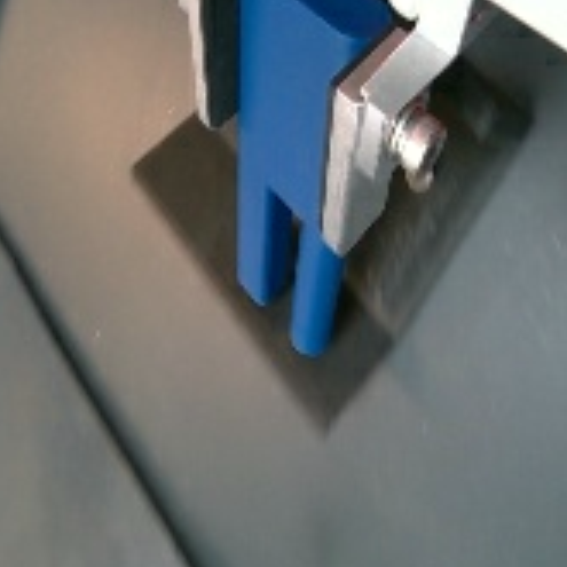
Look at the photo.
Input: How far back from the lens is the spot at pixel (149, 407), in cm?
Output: 29.6 cm.
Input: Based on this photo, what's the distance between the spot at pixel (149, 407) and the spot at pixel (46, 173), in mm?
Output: 126 mm.
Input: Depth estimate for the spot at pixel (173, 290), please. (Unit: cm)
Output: 27.7 cm.
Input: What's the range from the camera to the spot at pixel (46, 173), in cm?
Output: 31.9 cm.
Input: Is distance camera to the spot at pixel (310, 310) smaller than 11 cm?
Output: No.
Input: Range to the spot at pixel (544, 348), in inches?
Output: 7.5 in.
